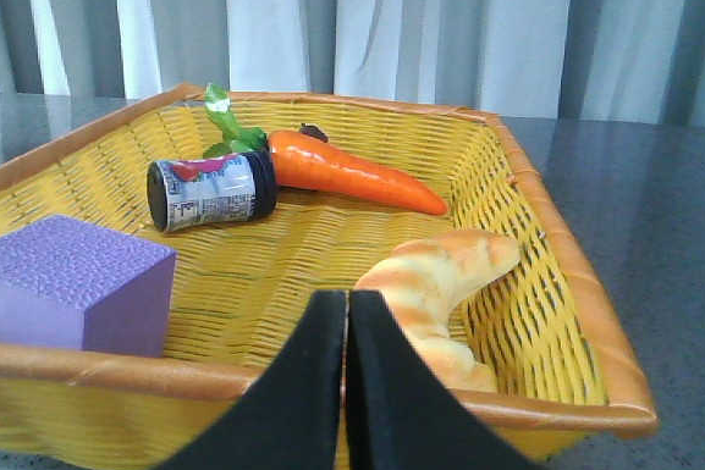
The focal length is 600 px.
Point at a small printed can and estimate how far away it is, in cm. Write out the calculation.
Pixel: (231, 188)
Endpoints: (148, 197), (276, 186)
Apparent span = sqrt((276 - 148)^2 + (197 - 186)^2) = 128 px
Real span: about 8.5 cm
Distance = focal length * real span / apparent span = 600 * 8.5 / 128 = 39.8 cm
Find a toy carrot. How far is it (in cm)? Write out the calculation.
Pixel: (307, 164)
Endpoints: (213, 121), (434, 214)
Apparent span = sqrt((434 - 213)^2 + (214 - 121)^2) = 240 px
Real span: about 17.9 cm
Distance = focal length * real span / apparent span = 600 * 17.9 / 240 = 44.8 cm
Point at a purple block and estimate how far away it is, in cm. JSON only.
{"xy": [62, 281], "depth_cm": 22.5}
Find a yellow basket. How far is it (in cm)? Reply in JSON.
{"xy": [100, 412], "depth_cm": 18.7}
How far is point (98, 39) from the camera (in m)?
0.775
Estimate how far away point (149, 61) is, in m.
0.745
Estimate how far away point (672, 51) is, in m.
0.705
